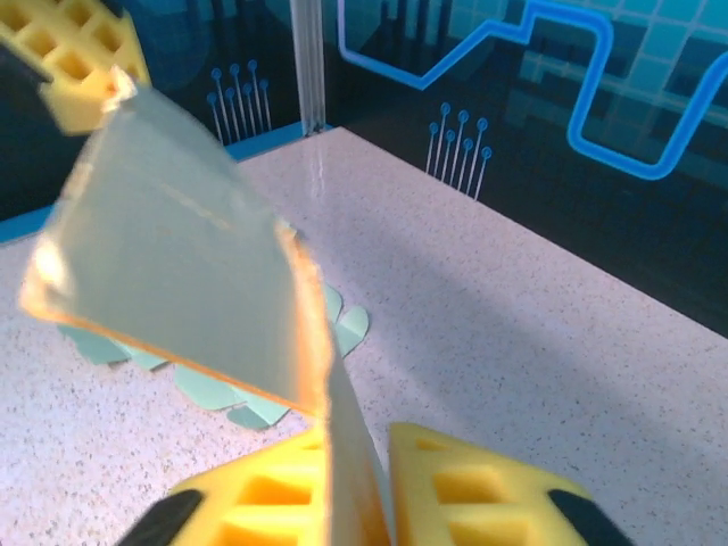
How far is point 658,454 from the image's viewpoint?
0.42m

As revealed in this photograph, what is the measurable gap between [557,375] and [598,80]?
1.141ft

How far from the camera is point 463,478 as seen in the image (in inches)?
2.78

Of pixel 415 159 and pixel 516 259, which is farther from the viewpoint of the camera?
pixel 415 159

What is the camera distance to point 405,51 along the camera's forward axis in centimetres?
72.0

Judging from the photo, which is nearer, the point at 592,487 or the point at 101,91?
the point at 101,91

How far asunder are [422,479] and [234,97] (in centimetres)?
90.2

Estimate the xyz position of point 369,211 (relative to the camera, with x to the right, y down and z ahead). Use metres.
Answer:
(0.005, -0.106, 0.712)

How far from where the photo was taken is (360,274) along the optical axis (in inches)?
23.76

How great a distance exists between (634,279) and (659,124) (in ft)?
0.66

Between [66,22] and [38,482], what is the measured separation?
40.1 centimetres

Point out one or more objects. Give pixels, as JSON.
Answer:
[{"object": "sheet", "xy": [182, 284]}]

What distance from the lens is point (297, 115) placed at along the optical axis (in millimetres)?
961

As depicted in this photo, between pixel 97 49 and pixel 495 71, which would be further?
pixel 495 71

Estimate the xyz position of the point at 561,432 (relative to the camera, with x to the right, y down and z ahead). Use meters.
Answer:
(0.195, 0.154, 0.440)

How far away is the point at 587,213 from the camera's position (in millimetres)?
599

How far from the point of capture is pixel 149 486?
39.5 centimetres

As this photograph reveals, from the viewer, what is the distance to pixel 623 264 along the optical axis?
590mm
